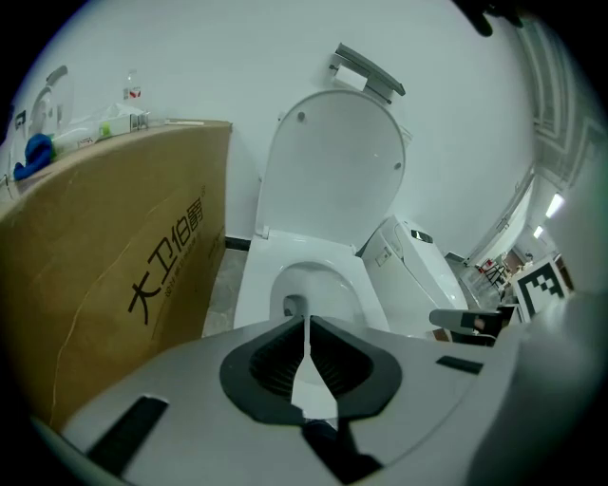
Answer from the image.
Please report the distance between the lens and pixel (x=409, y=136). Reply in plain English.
Measured from the camera, pixel (x=409, y=136) is 29.3 cm away.
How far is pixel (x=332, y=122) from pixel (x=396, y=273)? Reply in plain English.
The real-world distance between pixel (x=332, y=122) and pixel (x=396, y=273) is approximately 66.9 cm.
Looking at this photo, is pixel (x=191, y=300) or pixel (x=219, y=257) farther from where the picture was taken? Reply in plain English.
Depth comparison of pixel (x=191, y=300) and pixel (x=219, y=257): the farther is pixel (x=219, y=257).
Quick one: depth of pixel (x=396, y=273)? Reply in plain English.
Pixel (x=396, y=273) has a depth from the camera of 62.0 cm.
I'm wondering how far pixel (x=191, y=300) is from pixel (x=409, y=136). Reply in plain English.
Pixel (x=409, y=136) and pixel (x=191, y=300) sit about 81.7 cm from each other.
